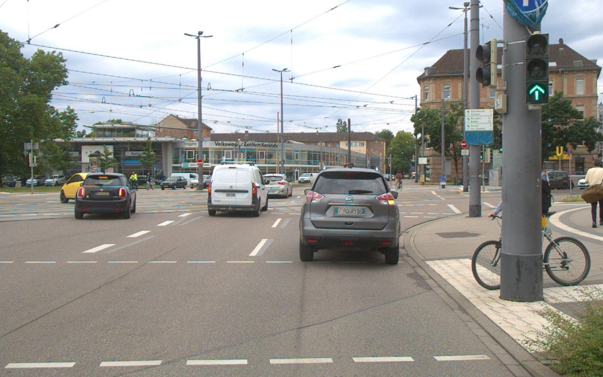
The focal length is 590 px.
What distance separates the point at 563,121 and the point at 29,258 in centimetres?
7526

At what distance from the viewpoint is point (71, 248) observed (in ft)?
41.2

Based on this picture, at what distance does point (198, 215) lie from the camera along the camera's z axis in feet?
69.3

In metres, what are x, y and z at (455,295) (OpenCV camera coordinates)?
(2.06, 1.36, 7.88)

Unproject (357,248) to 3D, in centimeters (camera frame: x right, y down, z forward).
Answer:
(94, 96, 990)

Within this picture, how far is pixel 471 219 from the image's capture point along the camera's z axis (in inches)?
796

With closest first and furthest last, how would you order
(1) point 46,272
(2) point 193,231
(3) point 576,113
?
(1) point 46,272 < (2) point 193,231 < (3) point 576,113

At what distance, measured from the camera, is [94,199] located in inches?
727

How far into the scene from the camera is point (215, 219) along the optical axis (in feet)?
65.1

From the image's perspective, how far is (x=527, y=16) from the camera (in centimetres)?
714

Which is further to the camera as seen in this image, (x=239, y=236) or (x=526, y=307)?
(x=239, y=236)

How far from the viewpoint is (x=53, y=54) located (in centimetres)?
7700

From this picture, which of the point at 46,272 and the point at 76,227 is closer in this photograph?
the point at 46,272

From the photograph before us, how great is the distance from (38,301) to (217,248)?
18.3 feet

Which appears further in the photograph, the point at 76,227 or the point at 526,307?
the point at 76,227

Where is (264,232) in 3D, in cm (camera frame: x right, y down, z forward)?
(-102, 115, 1614)

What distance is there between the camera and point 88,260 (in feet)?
35.3

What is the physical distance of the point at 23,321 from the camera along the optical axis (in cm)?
622

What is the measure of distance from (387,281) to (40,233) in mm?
10100

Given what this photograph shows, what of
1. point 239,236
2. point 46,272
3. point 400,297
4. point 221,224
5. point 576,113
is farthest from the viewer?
point 576,113

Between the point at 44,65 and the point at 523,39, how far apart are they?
3116 inches

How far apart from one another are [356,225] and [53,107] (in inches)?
3047

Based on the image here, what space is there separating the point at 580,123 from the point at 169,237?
73292 millimetres
